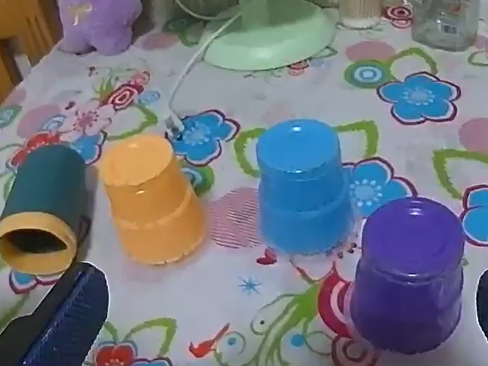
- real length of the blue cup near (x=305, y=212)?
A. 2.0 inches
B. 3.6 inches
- B
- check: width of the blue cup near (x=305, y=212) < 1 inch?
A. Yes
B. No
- B
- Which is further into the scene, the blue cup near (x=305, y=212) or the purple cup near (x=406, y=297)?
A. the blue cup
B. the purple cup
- A
